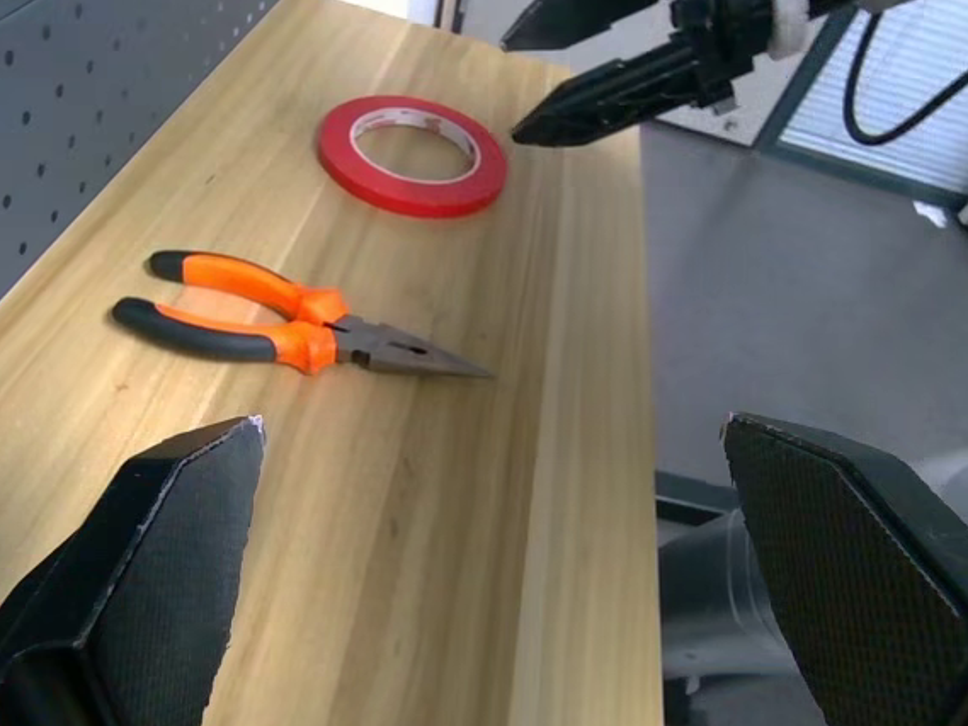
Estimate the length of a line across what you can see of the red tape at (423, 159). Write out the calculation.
Real size ≈ 11.5 cm
Edges: (321, 133), (505, 180)
Apparent size = √((505 − 321)² + (180 − 133)²) = 190 px
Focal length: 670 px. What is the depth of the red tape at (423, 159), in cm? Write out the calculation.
Depth = focal length × real size / apparent size = 670 × 11.5 / 190 = 40.6 cm
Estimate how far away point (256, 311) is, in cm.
30.8
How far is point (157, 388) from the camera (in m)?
0.28
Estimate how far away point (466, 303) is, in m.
0.35
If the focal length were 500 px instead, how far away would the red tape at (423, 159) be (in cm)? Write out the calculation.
Depth = focal length × real size / apparent size = 500 × 11.5 / 190 = 30.3 cm
